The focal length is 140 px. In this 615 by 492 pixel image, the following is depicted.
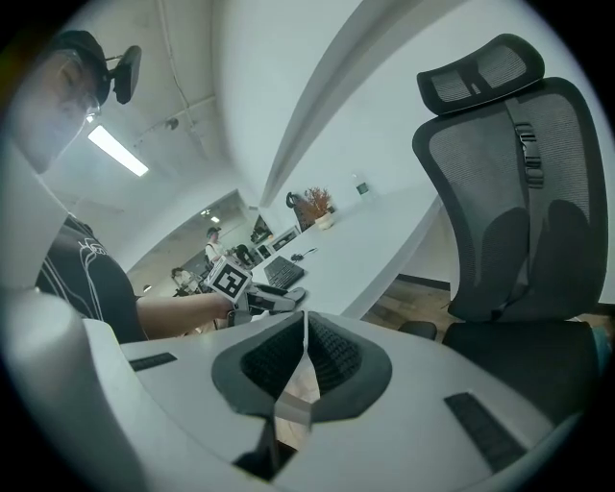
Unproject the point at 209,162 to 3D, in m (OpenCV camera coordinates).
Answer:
(-2.191, -1.838, 2.664)

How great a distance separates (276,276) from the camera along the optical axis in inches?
22.95

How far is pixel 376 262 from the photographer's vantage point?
0.31m

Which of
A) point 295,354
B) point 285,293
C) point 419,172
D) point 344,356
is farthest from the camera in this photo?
point 419,172

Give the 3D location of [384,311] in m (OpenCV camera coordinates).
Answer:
(0.575, 0.501, 0.953)

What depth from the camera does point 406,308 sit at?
2.799ft

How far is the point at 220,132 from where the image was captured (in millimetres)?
2056

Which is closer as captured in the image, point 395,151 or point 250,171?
point 395,151

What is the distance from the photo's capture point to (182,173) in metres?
2.43

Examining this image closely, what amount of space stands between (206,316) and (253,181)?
8.227 feet

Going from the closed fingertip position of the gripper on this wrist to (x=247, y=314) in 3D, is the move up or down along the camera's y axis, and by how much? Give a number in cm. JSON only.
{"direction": "down", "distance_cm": 9.8}

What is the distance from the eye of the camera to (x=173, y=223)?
8.057 ft

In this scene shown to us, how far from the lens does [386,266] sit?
0.922 feet

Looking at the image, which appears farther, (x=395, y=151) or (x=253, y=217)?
(x=253, y=217)

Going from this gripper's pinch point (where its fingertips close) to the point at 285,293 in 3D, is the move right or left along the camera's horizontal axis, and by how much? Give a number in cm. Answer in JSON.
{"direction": "left", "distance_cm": 5.3}

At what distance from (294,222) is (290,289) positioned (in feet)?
6.54

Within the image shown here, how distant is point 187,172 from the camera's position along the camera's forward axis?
248.6 cm

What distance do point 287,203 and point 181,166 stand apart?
2855mm

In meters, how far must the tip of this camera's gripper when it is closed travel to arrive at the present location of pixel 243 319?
0.25

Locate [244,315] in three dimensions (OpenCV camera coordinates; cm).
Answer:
(-13.5, 15.3, 28.1)

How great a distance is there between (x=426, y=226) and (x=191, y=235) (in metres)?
4.95

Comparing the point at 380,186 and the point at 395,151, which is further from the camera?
the point at 380,186

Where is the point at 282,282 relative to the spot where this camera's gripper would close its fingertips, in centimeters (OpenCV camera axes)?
(-8.0, 7.9, 37.8)

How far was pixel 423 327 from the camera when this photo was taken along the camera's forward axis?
0.22m

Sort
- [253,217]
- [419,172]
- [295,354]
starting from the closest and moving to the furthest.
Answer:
[295,354] < [419,172] < [253,217]

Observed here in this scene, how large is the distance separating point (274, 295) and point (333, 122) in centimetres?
97.7

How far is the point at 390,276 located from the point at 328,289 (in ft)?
0.48
